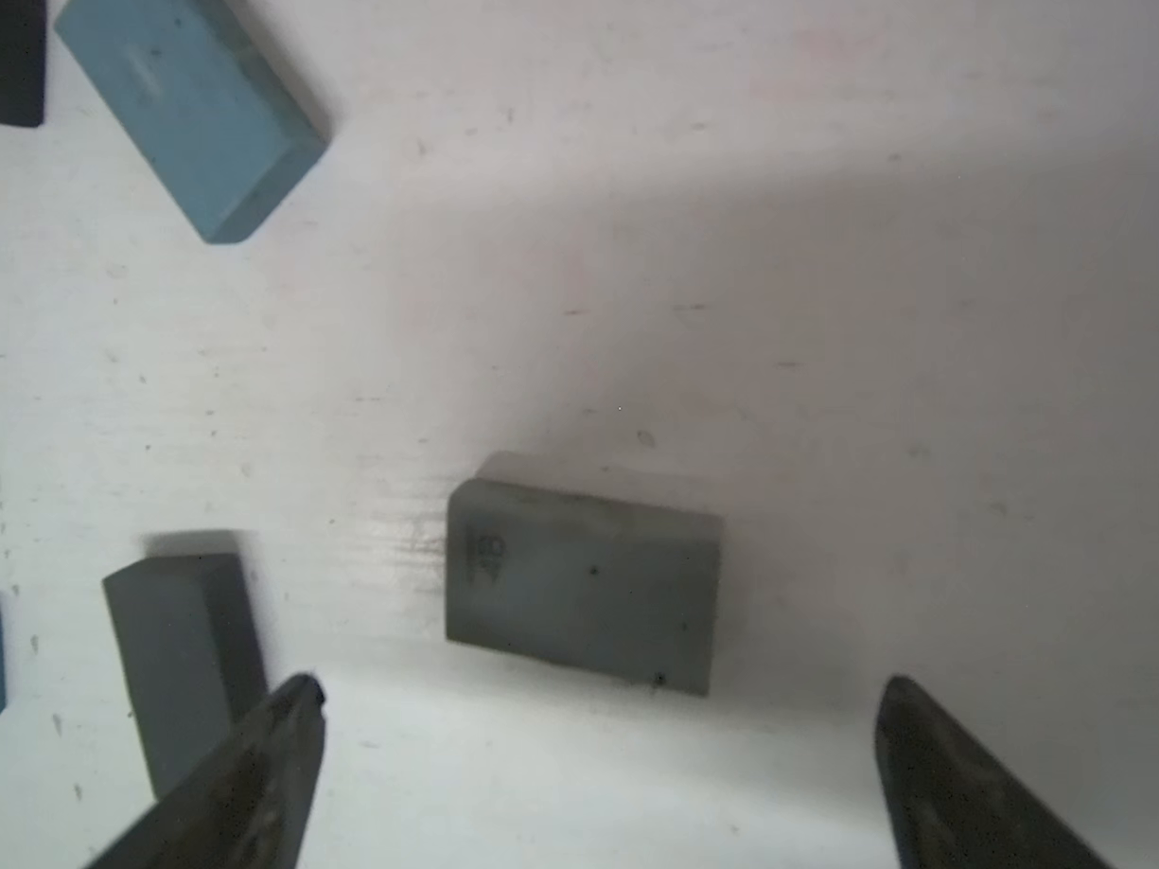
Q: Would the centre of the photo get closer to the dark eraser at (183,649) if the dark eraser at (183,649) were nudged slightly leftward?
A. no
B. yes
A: A
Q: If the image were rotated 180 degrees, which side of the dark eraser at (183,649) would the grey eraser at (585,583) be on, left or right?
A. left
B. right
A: A
